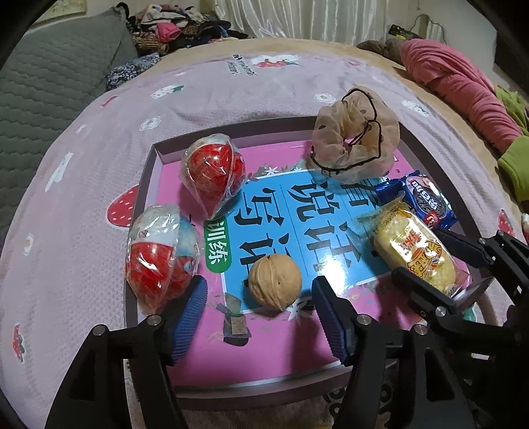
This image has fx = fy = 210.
Of the pink strawberry-print blanket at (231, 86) and the beige scrunchie, the shallower in depth is the beige scrunchie.
The width across the walnut works out to 3.2 centimeters.
In this photo, of the walnut and the shallow tray, the one closer to the camera is the walnut.
